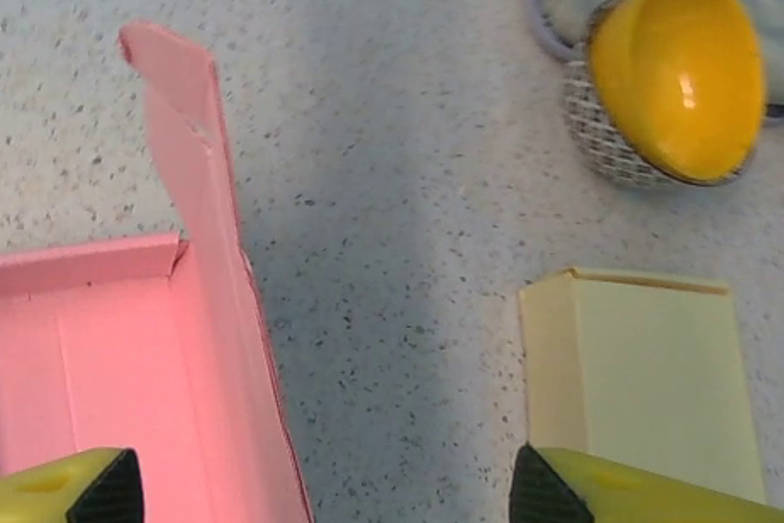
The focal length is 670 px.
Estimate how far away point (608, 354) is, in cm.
31.7
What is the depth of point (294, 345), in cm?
31.5
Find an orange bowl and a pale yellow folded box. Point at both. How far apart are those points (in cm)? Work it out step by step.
Orange bowl: pixel (681, 73), depth ~ 37.9 cm
Pale yellow folded box: pixel (638, 381), depth ~ 31.8 cm
Gap in the image plane ~ 17.2 cm
Depth gap = 37.9 - 31.8 = 6.1 cm
Distance = sqrt(gap in the image plane**2 + depth gap**2) = sqrt(17.2**2 + 6.1**2) = 18.2 cm
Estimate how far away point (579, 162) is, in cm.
40.4
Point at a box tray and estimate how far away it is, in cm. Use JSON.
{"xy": [28, 362], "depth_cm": 27.6}
